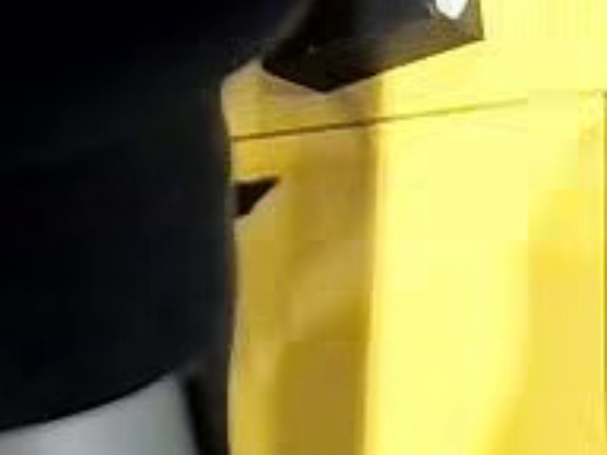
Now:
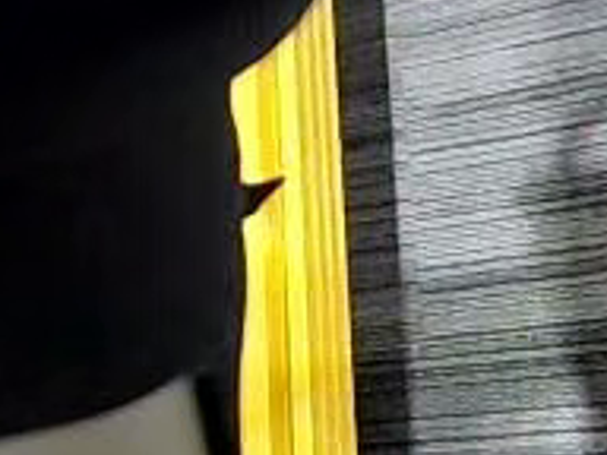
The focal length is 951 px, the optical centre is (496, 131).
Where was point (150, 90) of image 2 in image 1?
on the gripper
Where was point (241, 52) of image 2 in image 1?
on the gripper
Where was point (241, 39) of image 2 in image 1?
on the gripper
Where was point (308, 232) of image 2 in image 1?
out of view
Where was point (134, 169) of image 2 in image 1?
on the gripper
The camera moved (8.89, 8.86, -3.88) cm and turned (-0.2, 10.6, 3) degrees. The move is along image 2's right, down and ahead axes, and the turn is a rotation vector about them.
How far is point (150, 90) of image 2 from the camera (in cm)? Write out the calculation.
Same point in image 1: it moves with the camera, so can't triangulate
Depth by eye ≈ 5.9 cm
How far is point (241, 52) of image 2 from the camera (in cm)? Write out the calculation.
Same point in image 1: it moves with the camera, so can't triangulate
Depth by eye ≈ 6.3 cm
